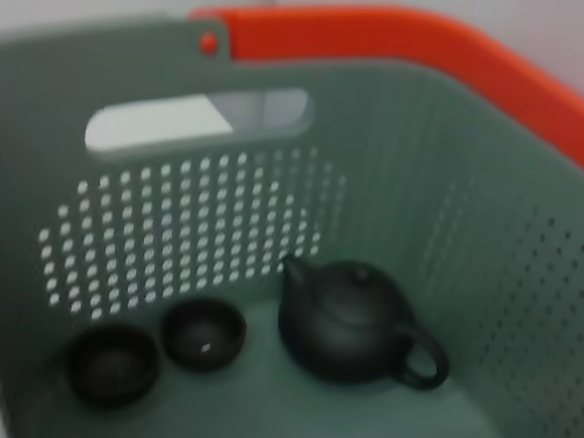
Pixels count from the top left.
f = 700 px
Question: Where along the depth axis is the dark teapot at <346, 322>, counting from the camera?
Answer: 38.6 cm

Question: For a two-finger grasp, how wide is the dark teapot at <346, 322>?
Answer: 8.3 cm

